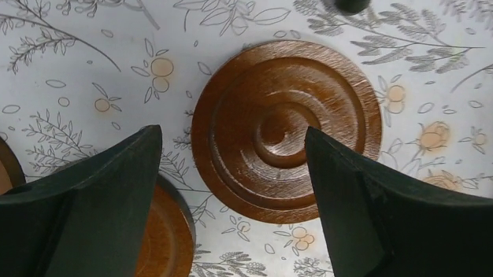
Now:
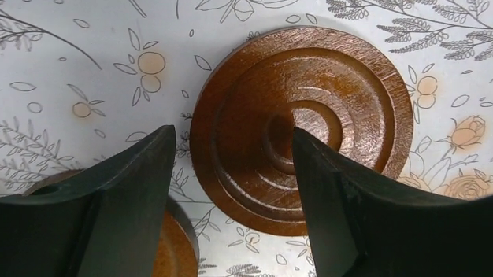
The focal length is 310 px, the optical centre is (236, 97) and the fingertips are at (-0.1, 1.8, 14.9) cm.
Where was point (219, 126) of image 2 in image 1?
[216, 122]
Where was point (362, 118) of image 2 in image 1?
[338, 119]
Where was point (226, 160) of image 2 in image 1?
[221, 153]
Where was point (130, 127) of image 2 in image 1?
[141, 121]
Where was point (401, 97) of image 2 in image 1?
[370, 101]
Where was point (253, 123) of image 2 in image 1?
[245, 120]
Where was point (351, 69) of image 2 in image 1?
[328, 76]
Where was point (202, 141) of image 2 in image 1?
[201, 135]
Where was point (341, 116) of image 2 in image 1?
[320, 116]
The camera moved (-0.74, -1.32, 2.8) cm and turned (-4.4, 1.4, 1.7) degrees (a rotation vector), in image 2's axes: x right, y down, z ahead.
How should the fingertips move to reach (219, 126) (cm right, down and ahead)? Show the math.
Same point in image 1: (216, 122)
Lens distortion: small
Without the rotation = (216, 122) rotated by (4.4, -1.4, -1.7) degrees = (209, 99)
Shift in y = 99 - 126 = -27 px
Pixels from centre = 99 - 97 = 2 px
Depth = (focal length × move down - pixels from centre × move ahead) / shift = (310 × (-1.32) - 2 × 2.8) / (-27) = (-409.2 - 5.6) / (-27) = -414.8 / (-27) = 15.4 cm
Right of the camera = (x - centre x) × depth / focal length = (219 - 236) × 15.4 / 310 = -0.8 cm
Down from the camera = (y - centre y) × depth / focal length = (126 - 97) × 15.4 / 310 = 1.4 cm
Offset = (right, down, depth) - fingertips = (-0.8, 1.4, 15.4) - (-0.1, 1.8, 14.9) = (-0.7, -0.4, 0.5) cm
Is that point where the fingertips would close? maybe
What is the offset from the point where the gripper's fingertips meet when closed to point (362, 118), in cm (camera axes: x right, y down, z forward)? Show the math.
Same point in image 1: (338, 119)
Lens distortion: small
Without the rotation = (338, 119) rotated by (4.4, -1.4, -1.7) degrees = (330, 92)
Shift in x = 330 - 362 = -32 px
Pixels from centre = 330 - 236 = 94 px
Depth = (focal length × move right - pixels from centre × move ahead) / shift = (310 × (-0.74) - 94 × 2.8) / (-32) = (-229.4 - 263.2) / (-32) = -492.6 / (-32) = 15.4 cm
Right of the camera = (x - centre x) × depth / focal length = (362 - 236) × 15.4 / 310 = 6.3 cm
Down from the camera = (y - centre y) × depth / focal length = (118 - 97) × 15.4 / 310 = 1.0 cm
Offset = (right, down, depth) - fingertips = (6.3, 1.0, 15.4) - (-0.1, 1.8, 14.9) = (6.4, -0.8, 0.5) cm
Is that point where the fingertips would close? no
